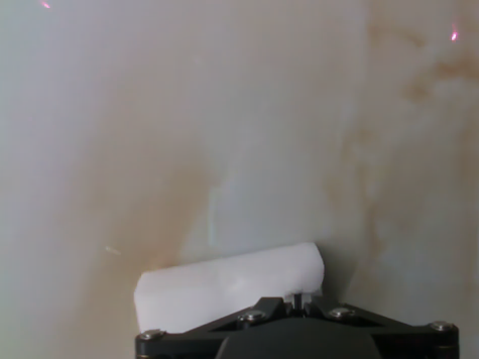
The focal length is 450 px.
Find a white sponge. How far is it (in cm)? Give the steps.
Pixel: (187, 295)
Opposite edges: (136, 307), (323, 271)
Apparent size = √((323 - 136)² + (307 - 271)²) = 190 px
Real size ≈ 9.7 cm
Distance from the camera = focal length · real size / apparent size = 450 · 9.7 / 190 = 23.0 cm
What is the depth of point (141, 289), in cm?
23.7
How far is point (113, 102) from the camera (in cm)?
25.4
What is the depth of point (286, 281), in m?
0.231
